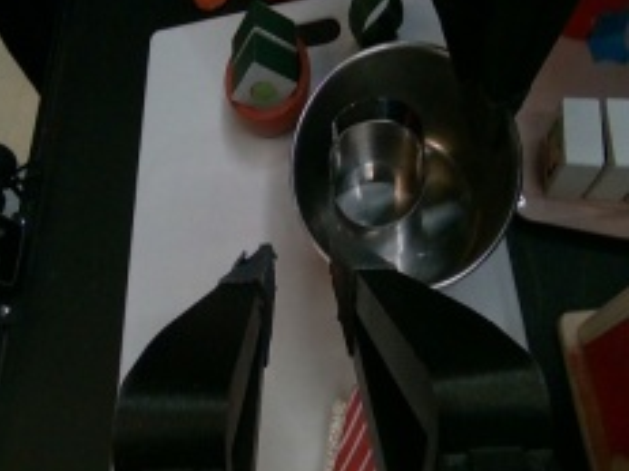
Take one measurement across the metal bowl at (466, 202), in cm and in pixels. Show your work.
Physical size ~ 13.7 cm
Opposite edges: (299, 131), (518, 187)
Apparent size = sqrt((518 - 299)**2 + (187 - 131)**2) = 226 px
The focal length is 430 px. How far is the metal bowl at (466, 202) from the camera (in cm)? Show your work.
Depth = focal length * physical size / apparent size = 430 * 13.7 / 226 = 26.1 cm
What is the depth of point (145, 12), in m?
0.45
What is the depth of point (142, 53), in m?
0.43
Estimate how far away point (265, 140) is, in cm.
36.4
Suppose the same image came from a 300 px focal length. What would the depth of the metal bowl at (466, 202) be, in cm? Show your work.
Depth = focal length * physical size / apparent size = 300 * 13.7 / 226 = 18.2 cm
